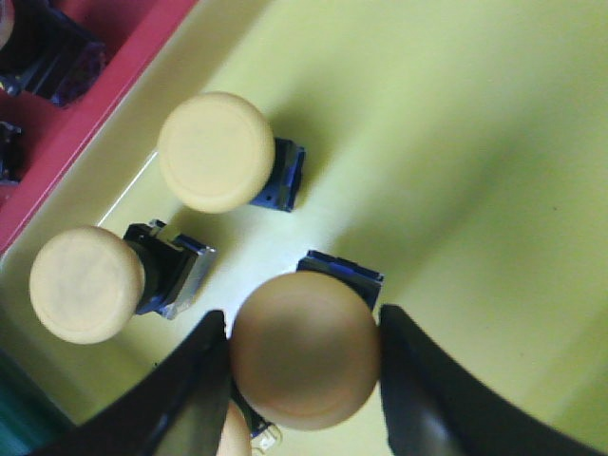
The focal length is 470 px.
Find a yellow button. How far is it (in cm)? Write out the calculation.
Position in the image: (216, 142)
Endpoints: (174, 110), (257, 193)
Apparent span = √((257 - 174)² + (193 - 110)²) = 117 px
True span ≈ 3.9 cm
Distance from the camera = focal length × true span / apparent span = 470 × 3.9 / 117 = 15.7 cm
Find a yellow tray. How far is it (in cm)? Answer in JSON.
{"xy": [448, 119], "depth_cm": 21.6}
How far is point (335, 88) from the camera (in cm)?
22.4
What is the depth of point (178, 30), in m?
0.206
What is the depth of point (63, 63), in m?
0.209
